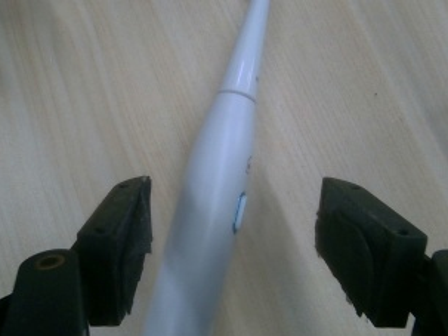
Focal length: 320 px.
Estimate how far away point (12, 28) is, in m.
0.15
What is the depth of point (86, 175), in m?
0.14
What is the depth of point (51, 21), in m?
0.15
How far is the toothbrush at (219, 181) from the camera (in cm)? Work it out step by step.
True size ≈ 2.2 cm
Endpoints: (186, 172), (245, 188)
Size in pixels = √((245 - 186)² + (188 - 172)²) = 61 px
Depth = focal length · true size / size in pixels = 320 · 2.2 / 61 = 11.5 cm
